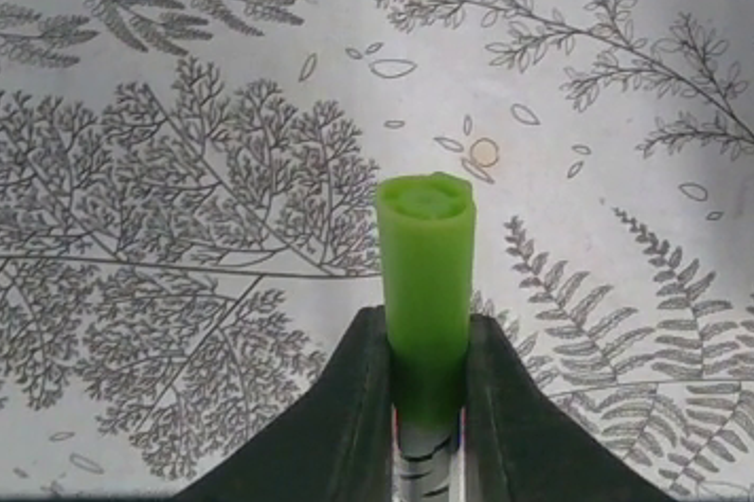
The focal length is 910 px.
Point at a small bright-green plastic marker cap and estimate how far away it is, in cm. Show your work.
Location: (422, 204)
Edge pixels: (386, 300), (469, 300)
Apparent size = 469 - 386 = 83 px
True size ≈ 1.0 cm
Depth = focal length * true size / apparent size = 910 * 1.0 / 83 = 11.0 cm
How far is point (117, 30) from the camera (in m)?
0.216
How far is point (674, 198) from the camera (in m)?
0.245
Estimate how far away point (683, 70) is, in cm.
23.9
